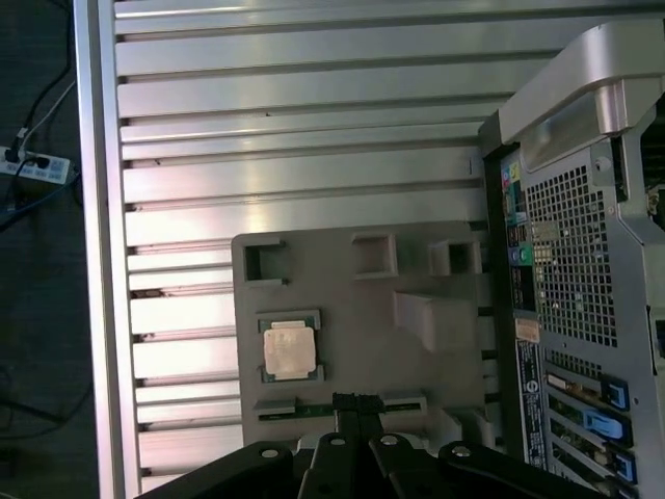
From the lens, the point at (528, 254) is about 32.7 cm away.
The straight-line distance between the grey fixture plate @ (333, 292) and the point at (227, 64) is 23.2 cm.
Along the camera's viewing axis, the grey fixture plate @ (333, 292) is 36.6 cm out.
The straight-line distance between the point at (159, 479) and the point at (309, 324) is 19.5 cm.
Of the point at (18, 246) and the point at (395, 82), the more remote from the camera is the point at (18, 246).
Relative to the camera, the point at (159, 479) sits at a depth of 36.4 cm.
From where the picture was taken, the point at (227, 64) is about 37.9 cm away.
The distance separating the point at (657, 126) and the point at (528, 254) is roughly 18.2 cm.
